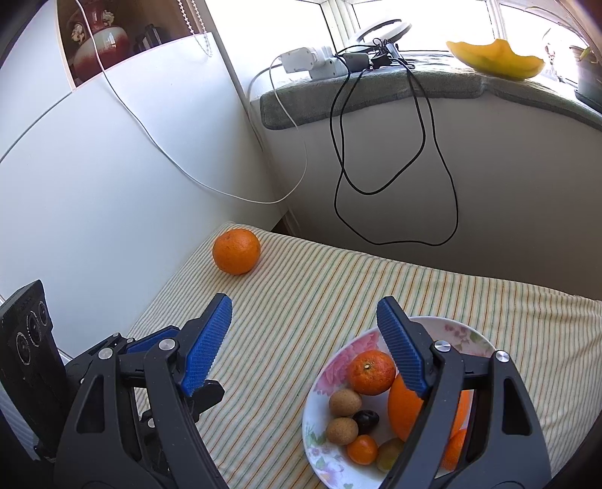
From this vantage point, how far off is pixel (370, 252)?
A: 54.7 centimetres B: 30.0 centimetres
A
Determine whether pixel (136, 333) is positioned at a distance of less than 50 centimetres from the camera.
A: Yes B: No
A
Which of these is closer to the viewer: pixel (252, 153) or pixel (155, 278)?
A: pixel (155, 278) B: pixel (252, 153)
A
